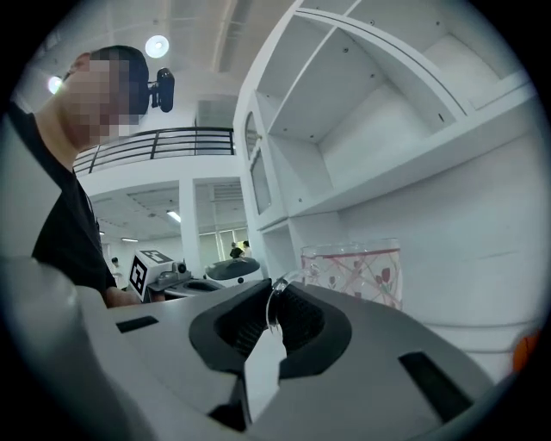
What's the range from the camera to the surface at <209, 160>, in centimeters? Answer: Approximately 192.4 cm.
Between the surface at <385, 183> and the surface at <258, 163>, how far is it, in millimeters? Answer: 471 mm
